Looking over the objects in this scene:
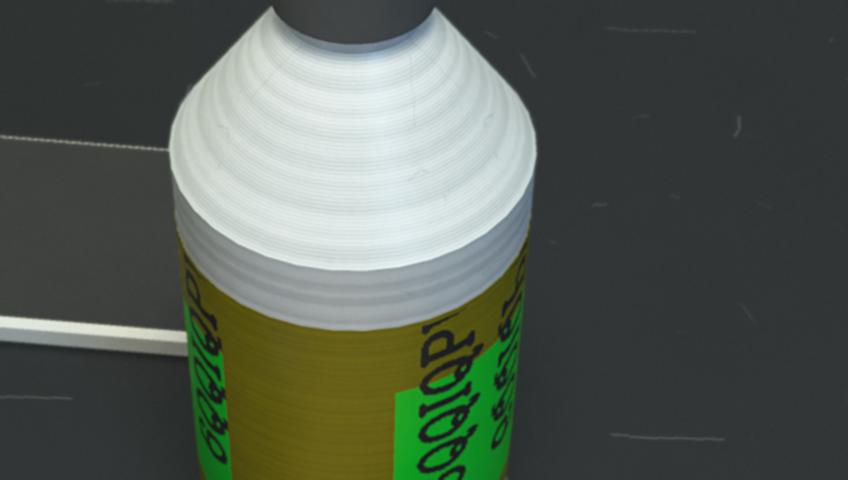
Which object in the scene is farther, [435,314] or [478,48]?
[478,48]

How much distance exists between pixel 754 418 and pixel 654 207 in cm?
7.6

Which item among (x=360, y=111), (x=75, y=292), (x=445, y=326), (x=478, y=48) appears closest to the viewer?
(x=360, y=111)

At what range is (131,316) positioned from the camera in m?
0.458

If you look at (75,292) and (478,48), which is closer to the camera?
(75,292)

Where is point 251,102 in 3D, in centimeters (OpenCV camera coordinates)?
(-3.1, -2.5, 33.1)

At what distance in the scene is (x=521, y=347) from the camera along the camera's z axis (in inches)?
18.30

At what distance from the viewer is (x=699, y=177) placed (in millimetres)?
511

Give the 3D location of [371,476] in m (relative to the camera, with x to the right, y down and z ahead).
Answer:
(-0.010, 0.047, 0.370)

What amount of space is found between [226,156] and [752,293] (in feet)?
0.629

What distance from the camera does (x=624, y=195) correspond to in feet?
1.658

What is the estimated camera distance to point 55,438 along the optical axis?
440 millimetres

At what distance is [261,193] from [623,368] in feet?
0.517

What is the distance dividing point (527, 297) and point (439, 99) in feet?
0.507

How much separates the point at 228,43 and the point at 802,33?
172 millimetres

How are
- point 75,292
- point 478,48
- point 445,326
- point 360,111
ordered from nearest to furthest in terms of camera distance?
point 360,111 → point 445,326 → point 75,292 → point 478,48

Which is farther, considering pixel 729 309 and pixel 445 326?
pixel 729 309

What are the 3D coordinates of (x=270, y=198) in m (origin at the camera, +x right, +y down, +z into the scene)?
(-0.027, -0.007, 0.329)

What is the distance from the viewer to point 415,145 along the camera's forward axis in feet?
1.075

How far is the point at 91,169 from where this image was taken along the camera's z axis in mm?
495

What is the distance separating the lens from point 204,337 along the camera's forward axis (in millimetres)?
363

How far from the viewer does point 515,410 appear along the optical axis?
1.477ft

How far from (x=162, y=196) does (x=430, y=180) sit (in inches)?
6.83
